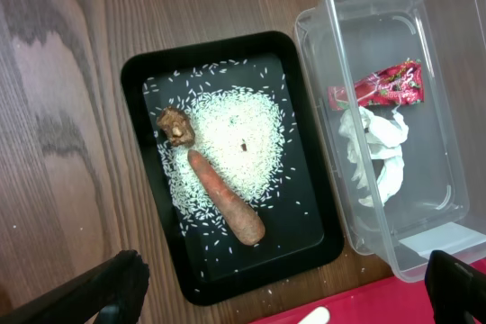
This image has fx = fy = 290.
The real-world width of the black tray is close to twenty centimetres.
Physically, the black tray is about twenty-eight centimetres in length.
